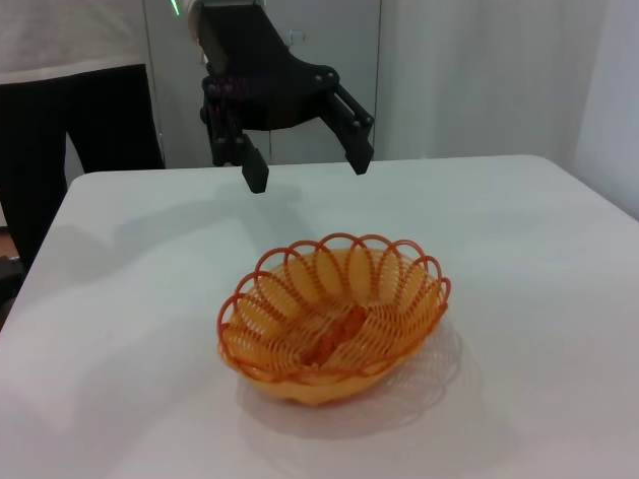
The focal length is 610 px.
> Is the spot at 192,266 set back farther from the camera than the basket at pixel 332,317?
Yes
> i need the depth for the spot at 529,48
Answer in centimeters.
90.7cm
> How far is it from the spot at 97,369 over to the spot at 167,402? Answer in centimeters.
6.4cm
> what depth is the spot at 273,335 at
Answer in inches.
18.5in
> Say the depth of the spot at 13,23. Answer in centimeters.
95.5cm
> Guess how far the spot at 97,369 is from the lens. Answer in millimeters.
440mm
